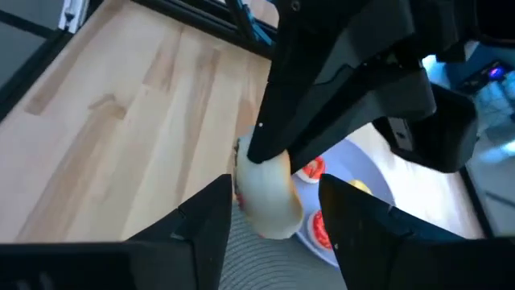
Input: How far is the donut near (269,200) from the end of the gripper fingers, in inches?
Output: 0.3
